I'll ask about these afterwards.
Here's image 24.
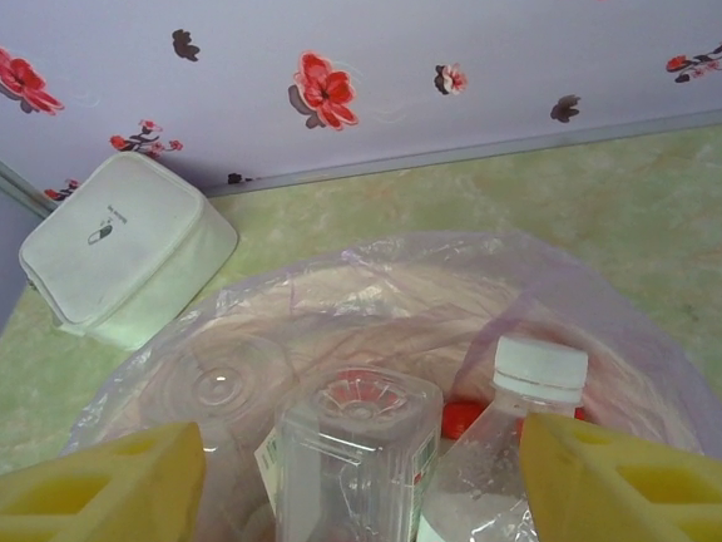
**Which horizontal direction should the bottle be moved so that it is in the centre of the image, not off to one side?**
left

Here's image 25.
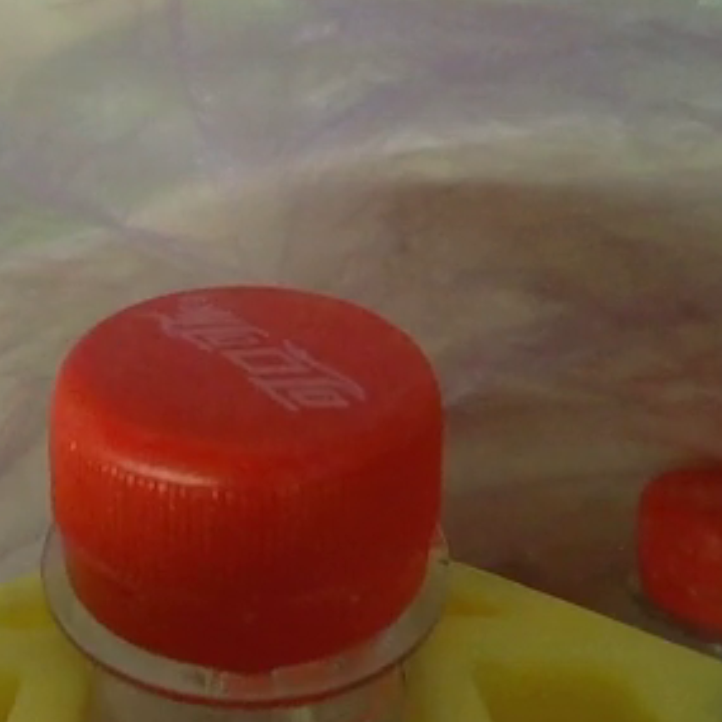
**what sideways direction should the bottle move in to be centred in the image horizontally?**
right

